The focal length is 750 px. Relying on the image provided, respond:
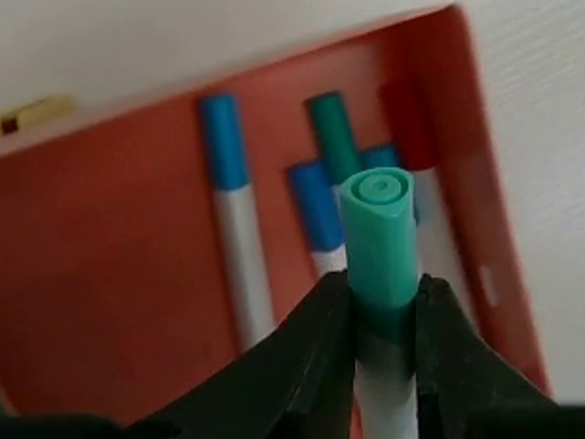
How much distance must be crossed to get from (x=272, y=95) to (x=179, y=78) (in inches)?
3.23

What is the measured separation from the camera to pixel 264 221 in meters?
0.256

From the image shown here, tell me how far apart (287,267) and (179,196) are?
4.3 cm

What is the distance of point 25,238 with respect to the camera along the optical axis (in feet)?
0.833

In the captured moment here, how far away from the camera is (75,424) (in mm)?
37

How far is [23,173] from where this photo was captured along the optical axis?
24.9 cm

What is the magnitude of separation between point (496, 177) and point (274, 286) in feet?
0.312

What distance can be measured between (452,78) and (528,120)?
130 millimetres

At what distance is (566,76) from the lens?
0.317 m

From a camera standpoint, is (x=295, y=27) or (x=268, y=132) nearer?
(x=268, y=132)

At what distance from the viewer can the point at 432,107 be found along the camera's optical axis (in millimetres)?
237

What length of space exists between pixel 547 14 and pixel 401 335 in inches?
9.07

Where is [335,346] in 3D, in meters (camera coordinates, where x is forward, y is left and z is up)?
(0.106, -0.006, -0.018)

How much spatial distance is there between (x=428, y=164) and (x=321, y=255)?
0.156ft

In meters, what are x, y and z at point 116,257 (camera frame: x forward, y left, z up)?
(0.258, 0.057, -0.012)

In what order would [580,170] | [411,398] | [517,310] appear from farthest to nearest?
[580,170] > [517,310] > [411,398]

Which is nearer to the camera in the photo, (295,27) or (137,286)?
(137,286)

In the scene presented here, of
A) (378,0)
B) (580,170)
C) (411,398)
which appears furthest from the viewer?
(580,170)

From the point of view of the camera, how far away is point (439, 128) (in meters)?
0.238

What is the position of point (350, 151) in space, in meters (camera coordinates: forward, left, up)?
(0.246, -0.019, 0.023)

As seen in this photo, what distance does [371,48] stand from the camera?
9.54 inches

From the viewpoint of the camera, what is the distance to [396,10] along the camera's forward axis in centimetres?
30.9

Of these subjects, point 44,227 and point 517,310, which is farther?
point 44,227
